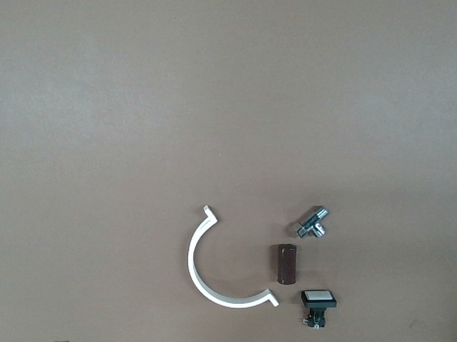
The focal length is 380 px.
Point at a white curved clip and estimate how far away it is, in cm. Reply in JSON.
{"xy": [264, 296], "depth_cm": 62.0}
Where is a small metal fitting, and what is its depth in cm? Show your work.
Location: (309, 224)
Opposite edges: (302, 237), (327, 212)
Apparent span = √((327 − 302)² + (237 − 212)²) = 35 px
True span ≈ 5.6 cm
Distance = focal length × true span ÷ apparent span = 380 × 5.6 ÷ 35 = 60.8 cm
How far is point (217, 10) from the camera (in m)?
0.548
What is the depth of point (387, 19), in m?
0.551
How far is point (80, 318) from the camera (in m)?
0.647
